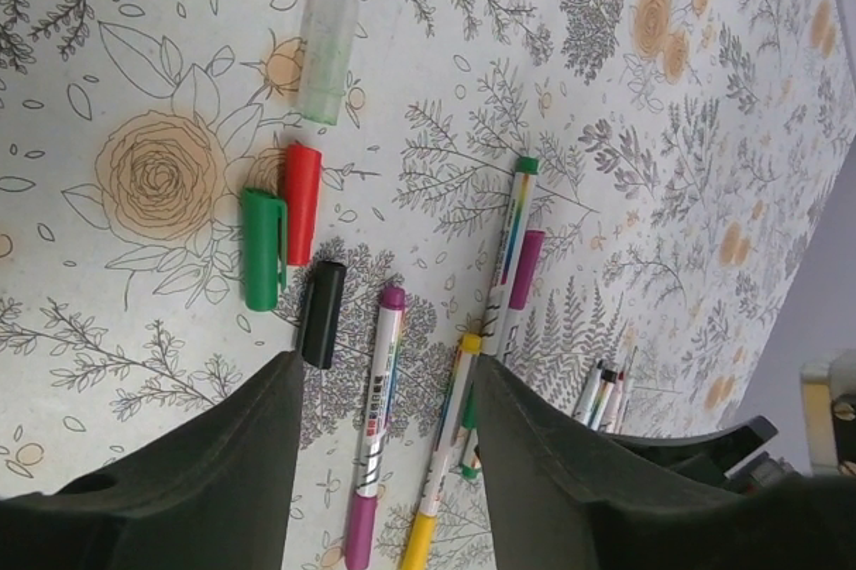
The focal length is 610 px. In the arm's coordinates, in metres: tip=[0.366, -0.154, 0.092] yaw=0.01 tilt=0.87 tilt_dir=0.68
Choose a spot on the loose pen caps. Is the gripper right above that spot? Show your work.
Loose pen caps: at (263, 249)
Spot straight below the gripper: (225, 276)
Gap right in the image ≈ 0.009 m
Gap up in the image ≈ 0.010 m
Image right, in the arm's axes = (cos(yaw), sin(yaw)) = (cos(0.01), sin(0.01)) = (1.000, 0.010)
Image up, in the arm's axes = (-sin(yaw), cos(yaw)) = (-0.010, 1.000)
Move = gap right * image right + gap up * image up = 0.009 * (1.000, 0.010) + 0.010 * (-0.010, 1.000) = (0.009, 0.010) m
Target = tip + move = (0.366, -0.154) + (0.009, 0.010) = (0.375, -0.144) m
Length of the move = sqrt(0.009^2 + 0.010^2) = 0.013 m
Lined up (within 0.02 m)? 0.013 < 0.02, so yes
